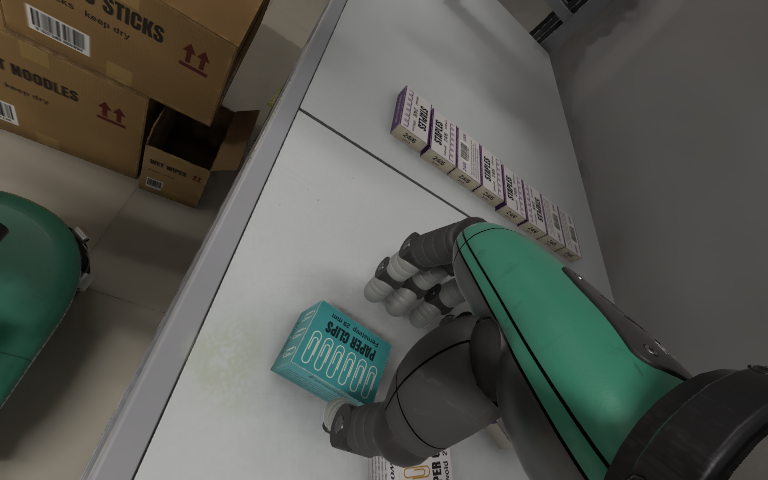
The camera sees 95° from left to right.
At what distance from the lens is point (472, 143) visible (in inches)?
16.45

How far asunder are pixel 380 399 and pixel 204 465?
0.342 ft

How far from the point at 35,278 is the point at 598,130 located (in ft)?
3.71

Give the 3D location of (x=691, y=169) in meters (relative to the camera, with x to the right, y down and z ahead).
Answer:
(0.488, -0.112, 0.560)

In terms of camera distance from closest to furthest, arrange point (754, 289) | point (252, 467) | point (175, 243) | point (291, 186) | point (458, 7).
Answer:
point (252, 467) < point (291, 186) < point (754, 289) < point (458, 7) < point (175, 243)

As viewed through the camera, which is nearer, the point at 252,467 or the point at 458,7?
the point at 252,467

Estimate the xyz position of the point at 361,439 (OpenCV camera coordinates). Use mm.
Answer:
(-8, 72, 127)

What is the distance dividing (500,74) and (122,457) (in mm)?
690

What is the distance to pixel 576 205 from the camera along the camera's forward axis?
580 mm

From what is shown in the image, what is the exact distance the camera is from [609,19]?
0.87m

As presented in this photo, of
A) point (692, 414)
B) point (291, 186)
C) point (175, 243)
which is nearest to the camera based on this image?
point (692, 414)

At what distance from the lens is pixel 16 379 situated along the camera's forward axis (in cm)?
58.7

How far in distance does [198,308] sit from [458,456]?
19.8 cm

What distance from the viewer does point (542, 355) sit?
0.256 ft

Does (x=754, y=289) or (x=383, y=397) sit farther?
(x=754, y=289)

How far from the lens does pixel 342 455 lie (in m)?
0.20

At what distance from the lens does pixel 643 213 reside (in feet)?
1.95

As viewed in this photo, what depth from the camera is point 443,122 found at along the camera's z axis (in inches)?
15.64

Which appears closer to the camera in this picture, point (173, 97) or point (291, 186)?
point (291, 186)

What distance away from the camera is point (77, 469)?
2.460ft

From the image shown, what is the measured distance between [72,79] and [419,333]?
972mm

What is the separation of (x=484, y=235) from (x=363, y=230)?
166mm

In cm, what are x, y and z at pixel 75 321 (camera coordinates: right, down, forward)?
(-73.9, 19.5, 84.5)
